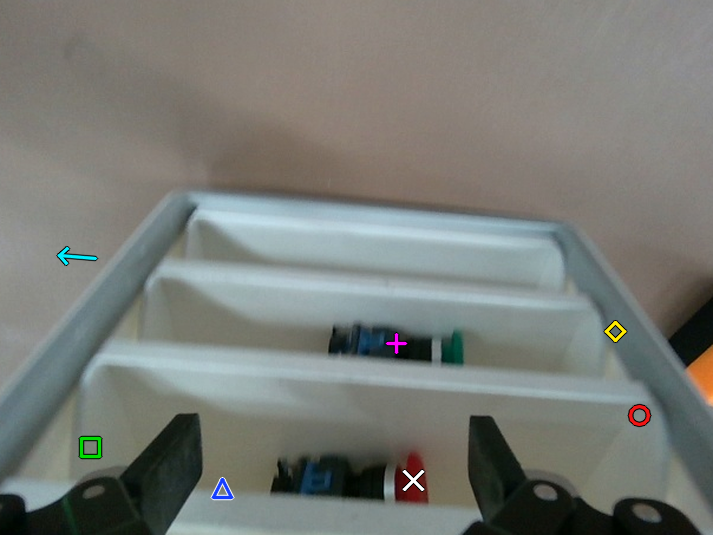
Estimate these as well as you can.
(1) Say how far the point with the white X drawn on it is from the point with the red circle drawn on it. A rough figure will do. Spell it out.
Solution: Eleven centimetres
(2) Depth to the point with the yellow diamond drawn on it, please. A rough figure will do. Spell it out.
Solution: Twenty-four centimetres
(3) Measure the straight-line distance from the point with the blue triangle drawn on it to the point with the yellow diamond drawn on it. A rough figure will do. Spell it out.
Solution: Twenty-four centimetres
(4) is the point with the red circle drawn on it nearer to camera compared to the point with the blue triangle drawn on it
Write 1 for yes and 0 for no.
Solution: 1
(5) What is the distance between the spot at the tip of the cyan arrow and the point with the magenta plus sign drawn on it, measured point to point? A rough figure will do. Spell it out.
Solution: Twenty-nine centimetres
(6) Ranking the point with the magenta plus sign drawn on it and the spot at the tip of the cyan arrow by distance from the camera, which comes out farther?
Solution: The spot at the tip of the cyan arrow
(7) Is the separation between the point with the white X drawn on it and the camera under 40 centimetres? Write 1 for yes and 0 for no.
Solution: 1
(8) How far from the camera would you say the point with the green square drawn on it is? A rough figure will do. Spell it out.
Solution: Twenty centimetres
